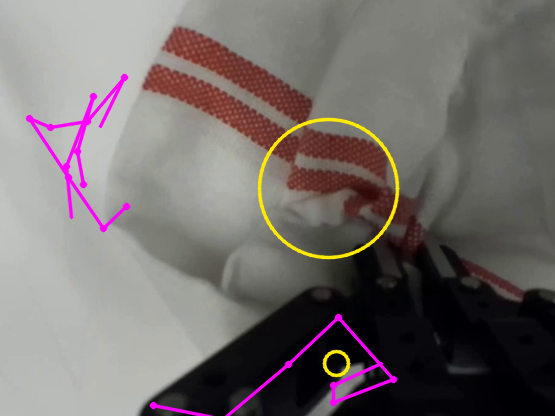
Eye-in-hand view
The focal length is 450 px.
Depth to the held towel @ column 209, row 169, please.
6.2 inches.
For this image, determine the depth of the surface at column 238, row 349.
3.9 inches.
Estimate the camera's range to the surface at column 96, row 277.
7.5 inches.
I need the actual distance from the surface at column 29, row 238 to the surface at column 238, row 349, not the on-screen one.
4.9 inches.
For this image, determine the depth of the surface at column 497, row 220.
6.2 inches.
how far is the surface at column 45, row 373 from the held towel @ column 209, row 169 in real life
4.9 inches.
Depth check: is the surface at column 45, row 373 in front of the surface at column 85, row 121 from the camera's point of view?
No.
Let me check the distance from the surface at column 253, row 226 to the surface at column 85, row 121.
2.8 inches.
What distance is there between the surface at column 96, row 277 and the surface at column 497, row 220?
6.2 inches.
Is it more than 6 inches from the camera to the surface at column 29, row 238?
Yes.
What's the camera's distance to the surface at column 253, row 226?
6.4 inches.
